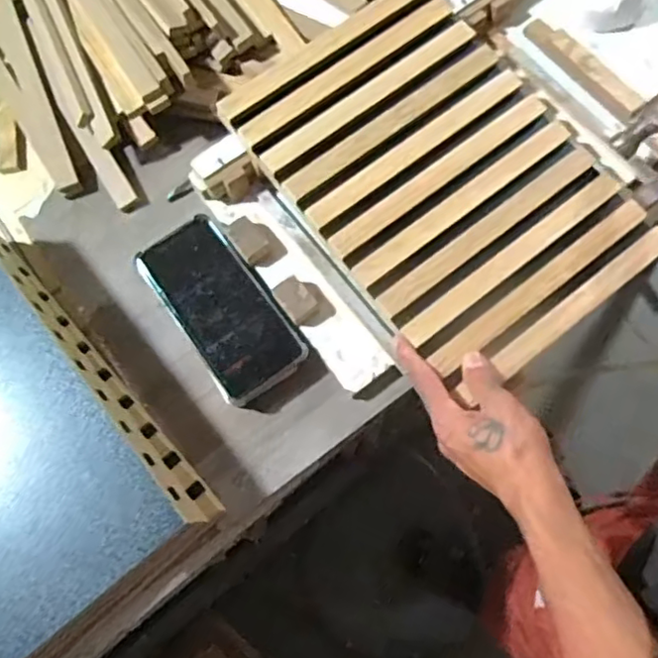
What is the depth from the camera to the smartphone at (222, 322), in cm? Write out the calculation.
Edge pixels: (170, 232), (275, 385)
Physical size parallel to the image plane ≈ 16.1 cm
Size in pixels = √((275 − 170)² + (385 − 232)²) = 186 px
Focal length ≈ 620 px
Distance = focal length × physical size ÷ size in pixels = 620 × 16.1 ÷ 186 = 53.7 cm
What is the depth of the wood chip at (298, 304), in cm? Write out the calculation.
Edge pixels: (282, 281), (311, 317)
Physical size parallel to the image plane ≈ 4.0 cm
Size in pixels = √((311 − 282)² + (317 − 281)²) = 46 px
Distance = focal length × physical size ÷ size in pixels = 620 × 4.0 ÷ 46 = 53.9 cm
